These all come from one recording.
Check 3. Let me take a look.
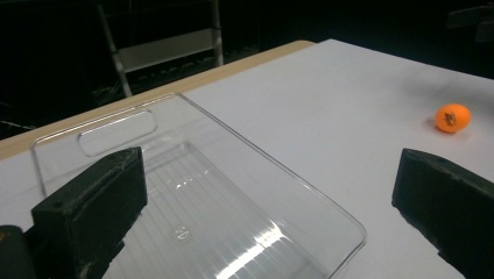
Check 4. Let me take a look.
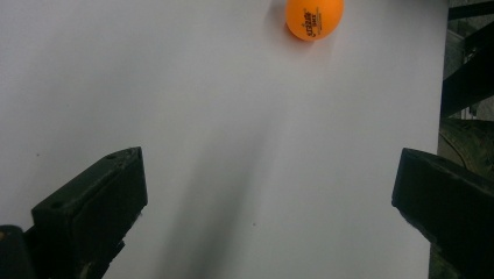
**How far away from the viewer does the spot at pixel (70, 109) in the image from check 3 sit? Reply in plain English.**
54.6 inches.

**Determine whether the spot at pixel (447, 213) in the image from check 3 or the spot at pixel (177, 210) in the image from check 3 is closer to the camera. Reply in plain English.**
The spot at pixel (447, 213) in the image from check 3 is closer.

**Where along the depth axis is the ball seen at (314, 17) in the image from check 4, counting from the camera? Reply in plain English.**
Close to 6.4 inches.

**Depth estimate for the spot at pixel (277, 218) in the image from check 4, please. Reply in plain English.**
The depth is 6.3 inches.

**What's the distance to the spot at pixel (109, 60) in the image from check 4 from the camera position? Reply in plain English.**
The spot at pixel (109, 60) in the image from check 4 sits about 6.3 inches away.

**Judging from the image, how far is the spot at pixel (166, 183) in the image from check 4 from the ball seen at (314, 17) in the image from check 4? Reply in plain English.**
Somewhere around 5.5 inches.

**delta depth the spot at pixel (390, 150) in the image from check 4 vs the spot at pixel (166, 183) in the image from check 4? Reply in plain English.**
The spot at pixel (390, 150) in the image from check 4 is farther by 1.7 inches.

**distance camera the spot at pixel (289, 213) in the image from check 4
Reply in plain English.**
6.4 inches, roughly.

